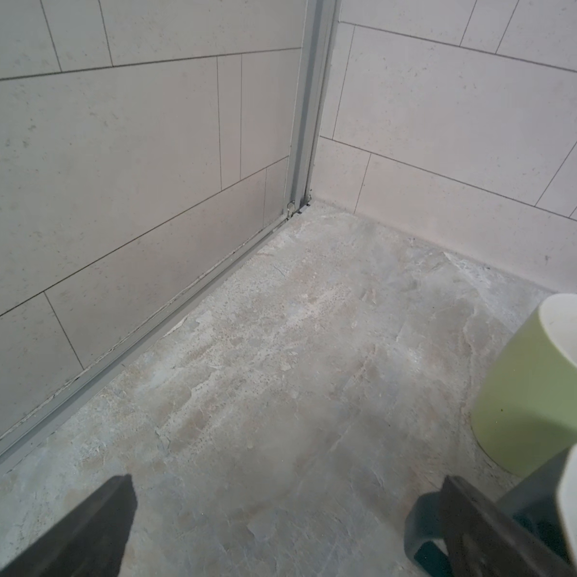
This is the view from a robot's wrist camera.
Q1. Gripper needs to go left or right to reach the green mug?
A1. right

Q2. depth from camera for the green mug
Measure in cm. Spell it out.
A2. eighteen centimetres

